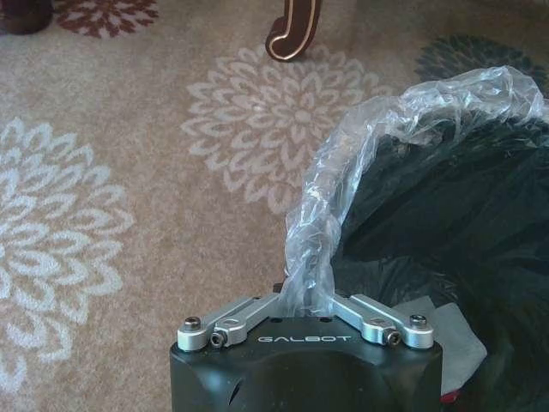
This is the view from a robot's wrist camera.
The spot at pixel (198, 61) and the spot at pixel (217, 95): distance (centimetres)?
10 cm.
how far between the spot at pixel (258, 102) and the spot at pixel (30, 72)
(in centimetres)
43 cm.
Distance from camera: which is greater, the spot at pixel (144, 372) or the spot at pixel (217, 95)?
The spot at pixel (217, 95).
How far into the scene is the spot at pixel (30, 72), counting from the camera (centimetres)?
63 cm.
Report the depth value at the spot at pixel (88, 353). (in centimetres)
44 cm.
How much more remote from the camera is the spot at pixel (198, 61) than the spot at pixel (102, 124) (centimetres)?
10 cm.
